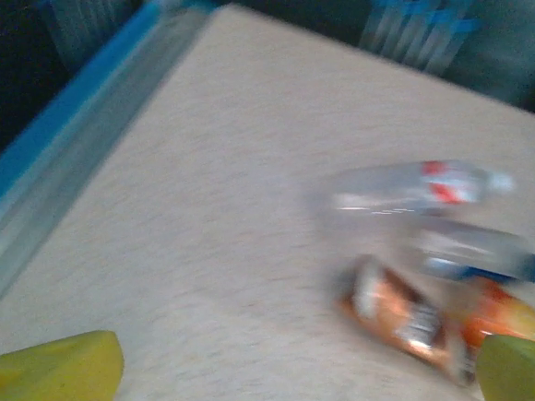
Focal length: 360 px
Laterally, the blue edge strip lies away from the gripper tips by 12.1 inches to the left.
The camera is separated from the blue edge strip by 15.7 inches.
